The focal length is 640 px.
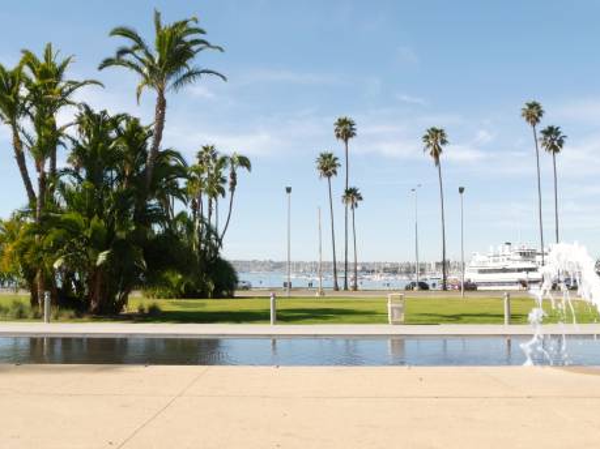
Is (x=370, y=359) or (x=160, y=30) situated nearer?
(x=370, y=359)

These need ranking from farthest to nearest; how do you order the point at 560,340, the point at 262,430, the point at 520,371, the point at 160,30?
the point at 160,30 → the point at 560,340 → the point at 520,371 → the point at 262,430

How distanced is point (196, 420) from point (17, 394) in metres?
3.18

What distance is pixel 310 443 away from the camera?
22.2 feet

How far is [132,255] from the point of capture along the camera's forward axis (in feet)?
81.3

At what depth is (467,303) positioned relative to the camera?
37.5m

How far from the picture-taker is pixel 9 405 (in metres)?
8.42

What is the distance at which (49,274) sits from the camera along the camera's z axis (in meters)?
25.5

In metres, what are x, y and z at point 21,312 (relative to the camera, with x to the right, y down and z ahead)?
(-11.01, 3.49, 25.05)

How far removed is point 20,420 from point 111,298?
19.8 m

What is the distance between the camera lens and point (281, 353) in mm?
15089

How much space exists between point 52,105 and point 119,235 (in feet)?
22.1

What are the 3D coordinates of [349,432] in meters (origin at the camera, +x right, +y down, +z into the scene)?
(0.55, 2.33, 7.23)

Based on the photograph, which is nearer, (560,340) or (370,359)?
(370,359)

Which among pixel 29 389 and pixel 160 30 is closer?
pixel 29 389

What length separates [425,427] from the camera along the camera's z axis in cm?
750

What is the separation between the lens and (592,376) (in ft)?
36.8

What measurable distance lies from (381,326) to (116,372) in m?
10.8

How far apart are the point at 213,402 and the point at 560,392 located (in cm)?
515

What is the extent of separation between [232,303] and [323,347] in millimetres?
23899

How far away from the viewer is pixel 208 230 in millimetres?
50585

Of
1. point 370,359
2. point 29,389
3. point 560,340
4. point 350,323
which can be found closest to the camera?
point 29,389

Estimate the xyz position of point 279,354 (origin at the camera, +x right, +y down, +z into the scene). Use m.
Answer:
(-0.49, 3.00, 14.86)
